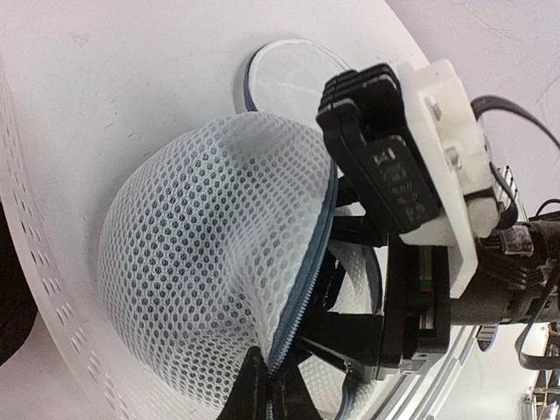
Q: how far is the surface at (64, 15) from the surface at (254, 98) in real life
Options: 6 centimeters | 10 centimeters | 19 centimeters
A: 19 centimeters
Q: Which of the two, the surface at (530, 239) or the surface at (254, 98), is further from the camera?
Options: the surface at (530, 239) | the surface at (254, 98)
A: the surface at (254, 98)
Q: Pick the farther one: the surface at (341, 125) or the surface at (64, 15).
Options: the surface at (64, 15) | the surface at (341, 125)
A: the surface at (64, 15)
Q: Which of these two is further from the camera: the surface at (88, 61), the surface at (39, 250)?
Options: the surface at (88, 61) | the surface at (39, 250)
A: the surface at (88, 61)
